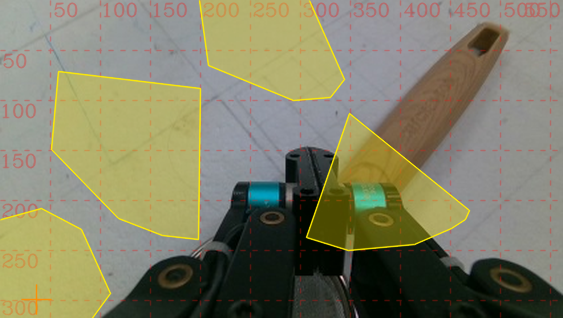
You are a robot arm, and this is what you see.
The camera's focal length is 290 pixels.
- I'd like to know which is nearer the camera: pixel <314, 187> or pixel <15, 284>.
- Pretty sure it's pixel <314, 187>.
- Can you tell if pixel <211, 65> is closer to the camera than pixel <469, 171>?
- no
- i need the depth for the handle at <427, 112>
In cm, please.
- The depth is 12.4 centimeters.
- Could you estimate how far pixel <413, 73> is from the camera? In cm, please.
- Pixel <413, 73> sits about 14.7 centimeters away.
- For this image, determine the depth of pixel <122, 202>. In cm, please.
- It's roughly 13.3 centimeters from the lens.
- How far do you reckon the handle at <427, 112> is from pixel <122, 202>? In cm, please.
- Around 14.3 centimeters, point to point.
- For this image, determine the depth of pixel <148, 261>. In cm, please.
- 12.0 centimeters or so.
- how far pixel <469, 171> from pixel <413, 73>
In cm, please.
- 5.7 centimeters
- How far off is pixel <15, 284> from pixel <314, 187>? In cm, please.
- About 13.8 centimeters, straight-line.
